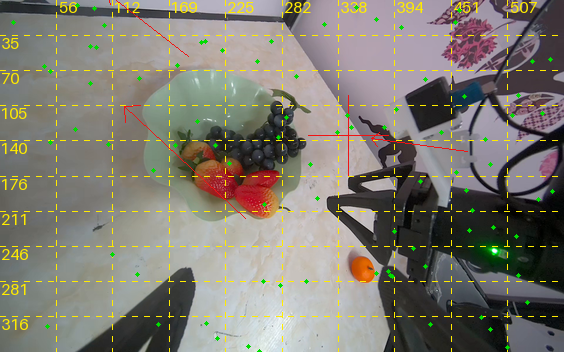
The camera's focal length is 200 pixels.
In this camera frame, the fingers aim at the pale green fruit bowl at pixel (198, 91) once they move up.
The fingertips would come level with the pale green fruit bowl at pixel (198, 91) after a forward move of twenty-six centimetres.
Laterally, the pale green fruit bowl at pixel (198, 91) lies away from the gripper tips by thirteen centimetres to the left.
